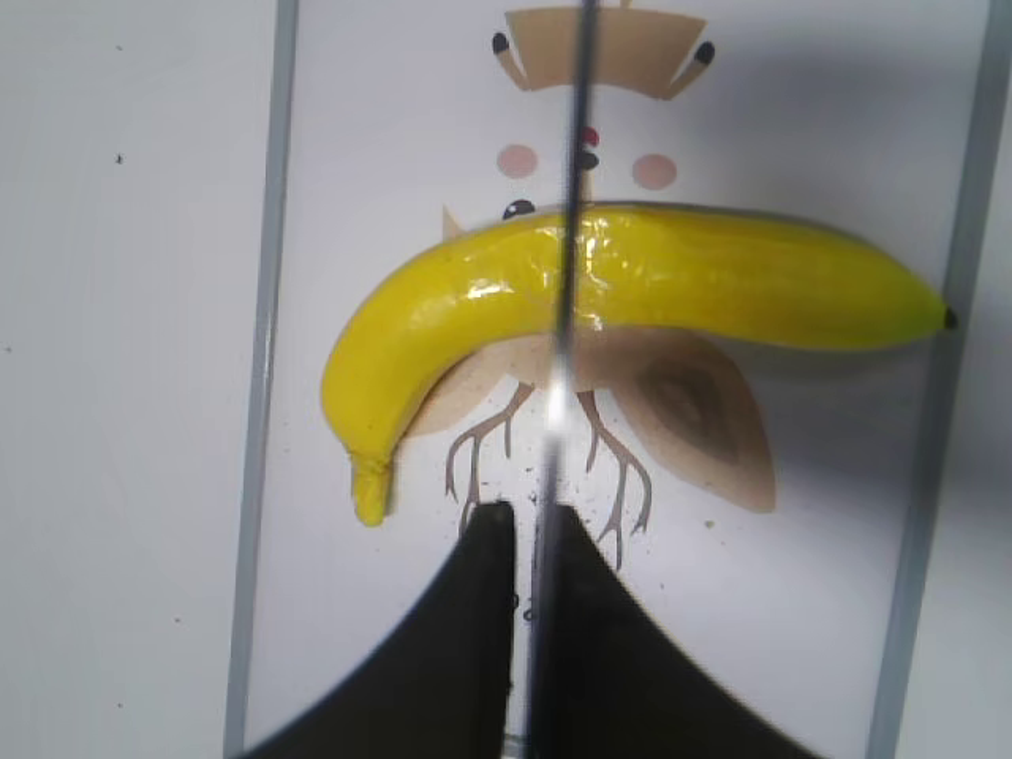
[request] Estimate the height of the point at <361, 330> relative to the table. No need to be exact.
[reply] 3 centimetres
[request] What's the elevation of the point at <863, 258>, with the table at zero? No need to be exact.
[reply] 2 centimetres
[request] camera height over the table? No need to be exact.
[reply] 25 centimetres
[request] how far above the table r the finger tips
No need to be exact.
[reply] 13 centimetres
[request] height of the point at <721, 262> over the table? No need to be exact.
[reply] 3 centimetres
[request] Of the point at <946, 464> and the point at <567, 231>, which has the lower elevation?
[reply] The point at <946, 464>
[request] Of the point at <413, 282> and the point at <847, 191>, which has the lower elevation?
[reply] The point at <847, 191>
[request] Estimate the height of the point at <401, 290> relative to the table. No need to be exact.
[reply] 3 centimetres
